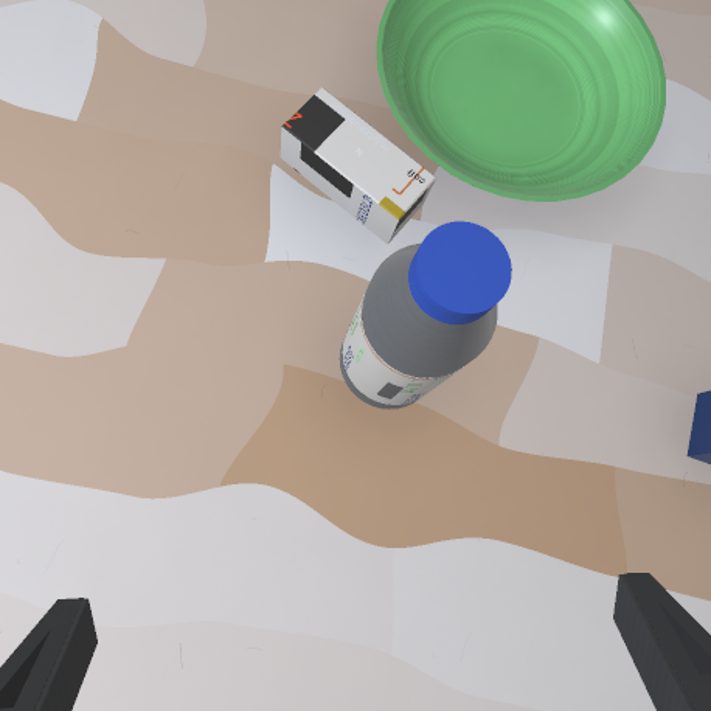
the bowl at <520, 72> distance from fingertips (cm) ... 34.0
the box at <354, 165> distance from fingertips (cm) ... 23.8
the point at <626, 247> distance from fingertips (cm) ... 30.0
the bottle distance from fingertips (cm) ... 10.9
